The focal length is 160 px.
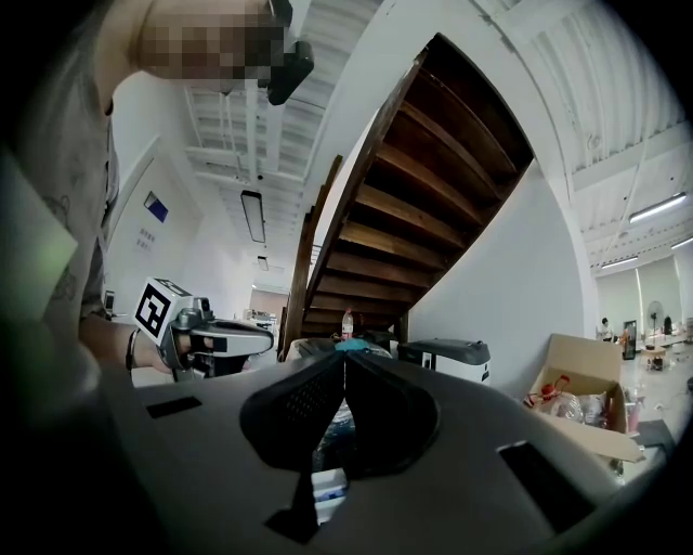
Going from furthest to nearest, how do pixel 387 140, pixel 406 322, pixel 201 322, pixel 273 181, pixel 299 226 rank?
pixel 299 226
pixel 406 322
pixel 273 181
pixel 387 140
pixel 201 322

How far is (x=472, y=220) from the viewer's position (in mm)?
1135

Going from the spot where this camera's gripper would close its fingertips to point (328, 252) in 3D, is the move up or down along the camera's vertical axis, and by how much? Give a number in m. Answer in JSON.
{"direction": "up", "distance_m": 0.204}

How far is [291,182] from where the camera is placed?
1580 millimetres

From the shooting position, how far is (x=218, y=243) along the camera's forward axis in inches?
79.29

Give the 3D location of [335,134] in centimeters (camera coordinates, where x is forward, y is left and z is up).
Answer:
(84.6, 7.7, 87.7)

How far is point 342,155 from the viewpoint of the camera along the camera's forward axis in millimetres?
1004

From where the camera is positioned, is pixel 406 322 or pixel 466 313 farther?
pixel 406 322

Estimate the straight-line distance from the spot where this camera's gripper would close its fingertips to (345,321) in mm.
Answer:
852

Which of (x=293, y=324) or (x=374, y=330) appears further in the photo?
(x=374, y=330)

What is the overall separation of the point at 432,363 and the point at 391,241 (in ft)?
3.114

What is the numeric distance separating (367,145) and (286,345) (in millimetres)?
1651

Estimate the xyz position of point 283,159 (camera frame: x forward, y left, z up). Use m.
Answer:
(1.273, 0.592, 1.054)

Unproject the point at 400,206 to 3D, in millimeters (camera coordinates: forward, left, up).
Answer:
(1031, -357, 457)

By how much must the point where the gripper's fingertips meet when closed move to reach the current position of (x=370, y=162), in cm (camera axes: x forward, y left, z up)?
(62.5, -12.7, 62.2)

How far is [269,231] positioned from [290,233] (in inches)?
15.49

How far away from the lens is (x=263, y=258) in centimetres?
326.9

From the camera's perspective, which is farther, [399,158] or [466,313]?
[466,313]

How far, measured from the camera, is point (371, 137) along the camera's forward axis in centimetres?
69.7

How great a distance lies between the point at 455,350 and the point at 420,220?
0.935 metres

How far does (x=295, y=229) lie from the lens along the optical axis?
8.434 feet

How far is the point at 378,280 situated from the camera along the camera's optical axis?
4.817 ft

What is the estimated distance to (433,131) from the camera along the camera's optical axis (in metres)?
0.661

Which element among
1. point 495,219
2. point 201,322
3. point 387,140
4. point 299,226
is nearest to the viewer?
point 201,322

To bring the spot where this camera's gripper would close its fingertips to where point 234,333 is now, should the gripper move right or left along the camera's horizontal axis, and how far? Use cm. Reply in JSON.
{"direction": "left", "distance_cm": 15.3}

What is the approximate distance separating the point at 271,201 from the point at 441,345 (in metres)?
2.352

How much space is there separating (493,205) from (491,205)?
1.9cm
